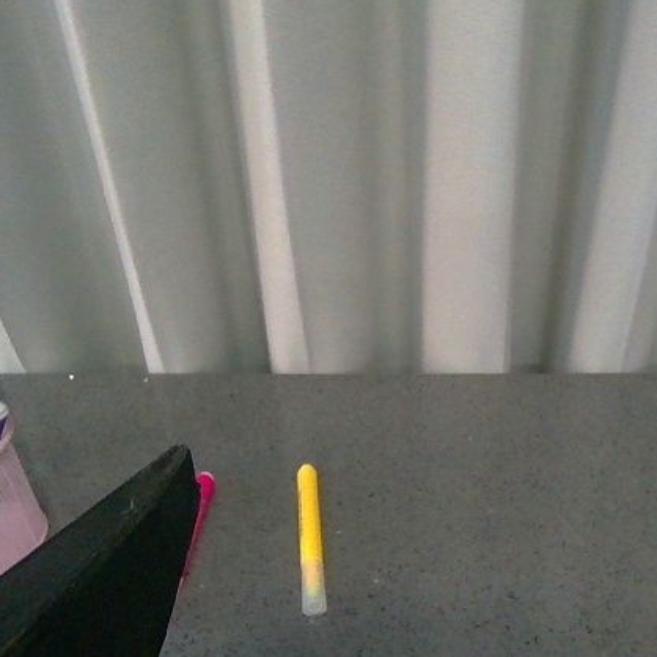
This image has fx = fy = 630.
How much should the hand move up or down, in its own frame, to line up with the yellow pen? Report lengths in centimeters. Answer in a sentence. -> In the wrist camera image, the vertical offset of the yellow pen from the gripper's pointing line is 29 centimetres down.
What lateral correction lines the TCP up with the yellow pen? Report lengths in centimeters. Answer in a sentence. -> Measured left/right from the fingertips, the yellow pen sits 7 centimetres left.
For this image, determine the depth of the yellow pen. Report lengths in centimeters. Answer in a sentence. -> The image puts the yellow pen at a depth of 47 centimetres.
